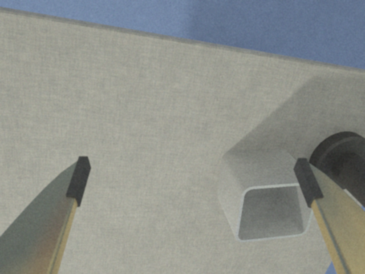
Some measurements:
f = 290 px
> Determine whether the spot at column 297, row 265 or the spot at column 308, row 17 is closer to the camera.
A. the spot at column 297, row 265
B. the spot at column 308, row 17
A
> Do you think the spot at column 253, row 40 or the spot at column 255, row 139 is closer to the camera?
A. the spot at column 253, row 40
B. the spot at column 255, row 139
B
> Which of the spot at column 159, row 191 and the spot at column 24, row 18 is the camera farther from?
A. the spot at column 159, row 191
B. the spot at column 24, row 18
A
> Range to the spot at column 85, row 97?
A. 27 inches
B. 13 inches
B
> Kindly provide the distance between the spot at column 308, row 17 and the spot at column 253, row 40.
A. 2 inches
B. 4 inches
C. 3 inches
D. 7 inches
D
